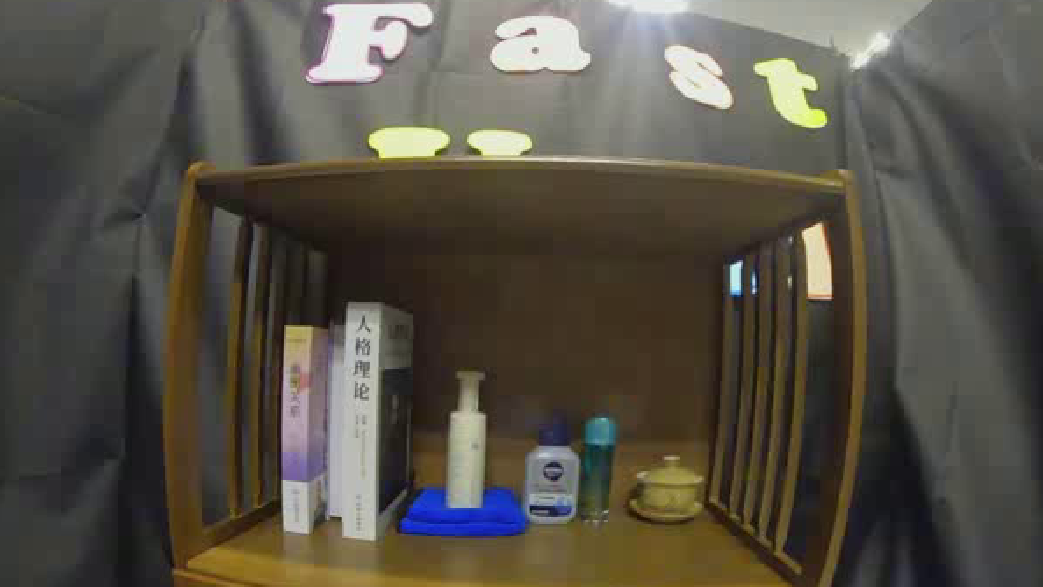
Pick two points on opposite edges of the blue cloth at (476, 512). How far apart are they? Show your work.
Actual span ≈ 12.4 cm
Opposite edges: (406, 512), (522, 512)
Span in pixels = 522 - 406 = 116 px
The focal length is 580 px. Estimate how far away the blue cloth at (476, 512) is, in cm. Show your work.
Depth = focal length * actual span / span in pixels = 580 * 12.4 / 116 = 62.0 cm
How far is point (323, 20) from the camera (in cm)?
123.3
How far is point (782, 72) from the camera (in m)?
1.245
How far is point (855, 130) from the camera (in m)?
1.205
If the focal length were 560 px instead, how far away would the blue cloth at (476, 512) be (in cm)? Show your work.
Depth = focal length * actual span / span in pixels = 560 * 12.4 / 116 = 59.9 cm
